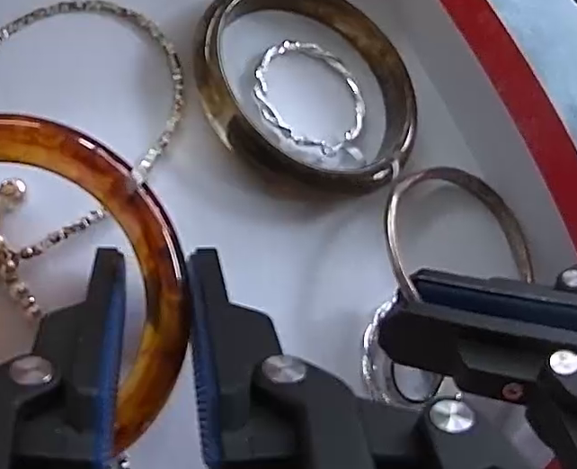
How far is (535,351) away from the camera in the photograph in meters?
0.120

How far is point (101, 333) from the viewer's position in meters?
0.089

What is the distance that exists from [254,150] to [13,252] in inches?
2.60

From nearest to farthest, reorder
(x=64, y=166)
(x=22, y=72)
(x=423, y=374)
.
(x=64, y=166) < (x=22, y=72) < (x=423, y=374)

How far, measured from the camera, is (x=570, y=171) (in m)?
0.164

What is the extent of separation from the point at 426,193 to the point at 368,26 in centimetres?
5.8

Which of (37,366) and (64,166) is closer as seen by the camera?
(37,366)

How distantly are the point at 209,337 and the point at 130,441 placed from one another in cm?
3.3

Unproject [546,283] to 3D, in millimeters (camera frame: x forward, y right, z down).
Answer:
(182, 92, 21)

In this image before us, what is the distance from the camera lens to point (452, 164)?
18.1 cm

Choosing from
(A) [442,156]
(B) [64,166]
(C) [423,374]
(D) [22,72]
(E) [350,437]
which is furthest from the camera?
(A) [442,156]

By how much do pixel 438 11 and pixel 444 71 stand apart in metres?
0.021

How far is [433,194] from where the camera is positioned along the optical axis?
6.81 inches

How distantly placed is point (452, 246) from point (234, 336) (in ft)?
0.320

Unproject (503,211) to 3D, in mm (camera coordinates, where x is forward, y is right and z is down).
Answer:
(181, 75, -5)

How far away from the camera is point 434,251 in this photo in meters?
0.166

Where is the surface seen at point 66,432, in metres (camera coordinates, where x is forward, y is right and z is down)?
(0.072, -0.030, 0.030)

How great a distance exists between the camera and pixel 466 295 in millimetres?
138

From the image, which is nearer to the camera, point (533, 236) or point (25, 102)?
point (25, 102)

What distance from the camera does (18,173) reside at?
0.397ft

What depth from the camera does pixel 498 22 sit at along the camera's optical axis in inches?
6.48

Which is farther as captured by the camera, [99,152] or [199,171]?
[199,171]

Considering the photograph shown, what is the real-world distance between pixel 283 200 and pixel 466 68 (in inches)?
3.34
